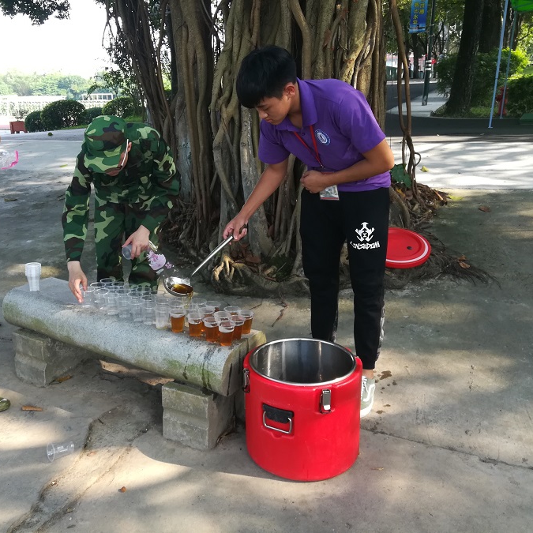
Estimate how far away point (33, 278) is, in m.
2.667
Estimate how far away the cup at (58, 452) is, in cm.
205.1
